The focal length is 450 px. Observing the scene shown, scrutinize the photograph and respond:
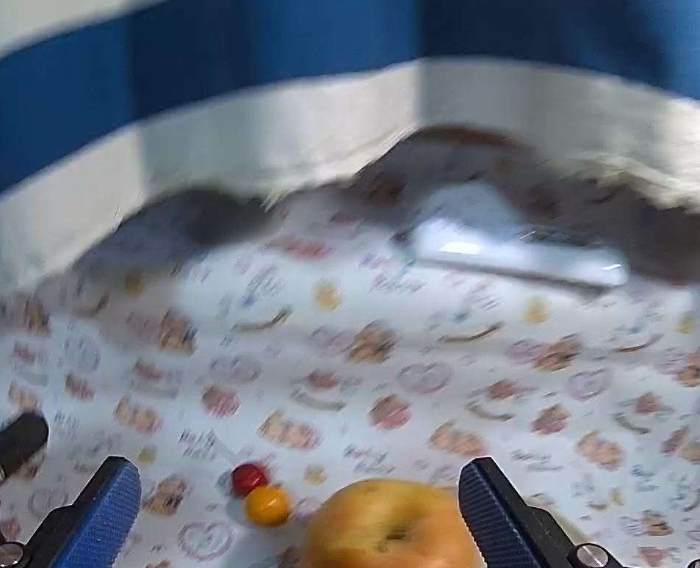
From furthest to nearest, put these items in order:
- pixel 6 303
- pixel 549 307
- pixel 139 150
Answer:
pixel 6 303, pixel 549 307, pixel 139 150

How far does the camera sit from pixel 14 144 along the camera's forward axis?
155mm

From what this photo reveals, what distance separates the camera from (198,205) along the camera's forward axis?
29.1cm

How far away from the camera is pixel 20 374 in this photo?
331mm

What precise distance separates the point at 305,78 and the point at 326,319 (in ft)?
0.495

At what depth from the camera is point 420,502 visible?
0.635 feet

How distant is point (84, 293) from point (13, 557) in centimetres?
27.1

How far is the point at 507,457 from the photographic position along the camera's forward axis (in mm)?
316

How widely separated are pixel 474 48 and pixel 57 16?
23.8cm

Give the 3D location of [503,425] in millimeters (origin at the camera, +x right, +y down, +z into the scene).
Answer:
(123, 108, 329)

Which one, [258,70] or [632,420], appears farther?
[632,420]

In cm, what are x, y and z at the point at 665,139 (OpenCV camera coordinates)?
(15.4, -7.4, 17.2)

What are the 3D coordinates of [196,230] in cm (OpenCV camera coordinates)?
(-10.5, -3.9, 29.9)

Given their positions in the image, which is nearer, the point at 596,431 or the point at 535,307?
the point at 535,307

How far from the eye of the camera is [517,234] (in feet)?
0.881

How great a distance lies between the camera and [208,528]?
0.251 metres

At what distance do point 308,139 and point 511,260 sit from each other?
0.472 feet

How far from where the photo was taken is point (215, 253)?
29.2cm

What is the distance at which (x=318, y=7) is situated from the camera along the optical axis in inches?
6.52

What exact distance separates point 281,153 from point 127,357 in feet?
0.699

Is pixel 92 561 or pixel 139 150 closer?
pixel 92 561

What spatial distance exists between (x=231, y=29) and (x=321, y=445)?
28.4 cm

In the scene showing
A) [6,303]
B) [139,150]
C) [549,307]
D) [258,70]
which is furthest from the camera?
[6,303]
